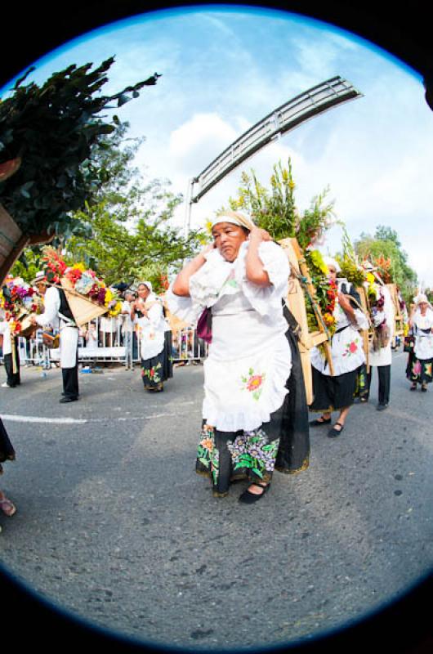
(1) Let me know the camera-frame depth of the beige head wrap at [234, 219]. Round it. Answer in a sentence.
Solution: I'd say 2.3 metres.
